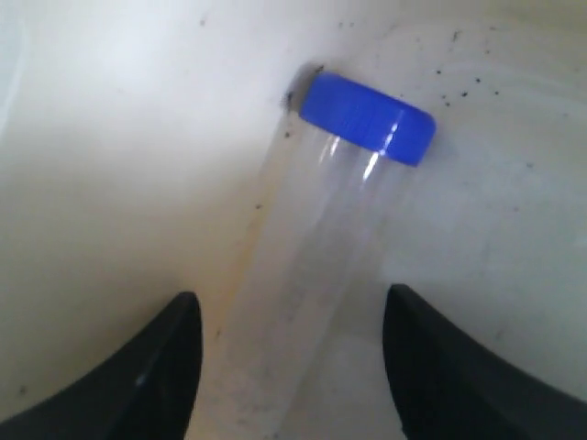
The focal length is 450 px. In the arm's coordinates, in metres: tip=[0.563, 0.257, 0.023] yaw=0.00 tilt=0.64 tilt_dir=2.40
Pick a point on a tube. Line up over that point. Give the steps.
Tube: pixel (312, 276)
Spot straight below the gripper: (318, 318)
Error right in the picture ≈ -0.001 m
Error up in the picture ≈ 0.012 m
Picture right, in the arm's axes = (cos(yaw), sin(yaw)) = (cos(0.00), sin(0.00)) = (1.000, 0.000)
Picture up, in the arm's axes = (-sin(yaw), cos(yaw)) = (0.000, 1.000)
Move = error right × picture right + error up × picture up = -0.001 × (1.000, 0.000) + 0.012 × (0.000, 1.000) = (-0.001, 0.012) m
Target = tip + move = (0.563, 0.257) + (-0.001, 0.012) = (0.562, 0.269) m
Length of the move = √((-0.001)² + 0.012²) = 0.012 m
Lined up to begin with (within 0.02 m)? 0.012 < 0.02, so yes
